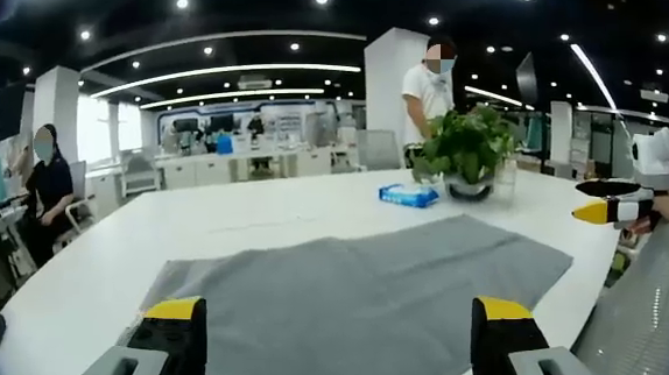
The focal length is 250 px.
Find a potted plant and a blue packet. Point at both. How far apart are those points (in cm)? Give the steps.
Potted plant: pixel (466, 148), depth ~ 65.4 cm
Blue packet: pixel (420, 197), depth ~ 68.2 cm
Difference in the image plane ~ 20.8 cm
Depth difference = 68.2 - 65.4 = 2.8 cm
Distance = sqrt(difference in the image plane**2 + depth difference**2) = sqrt(20.8**2 + 2.8**2) = 21.0 cm
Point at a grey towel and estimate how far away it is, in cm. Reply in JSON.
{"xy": [333, 331], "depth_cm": 24.8}
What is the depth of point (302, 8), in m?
2.89
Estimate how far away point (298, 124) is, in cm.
617.5
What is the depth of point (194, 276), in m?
0.34
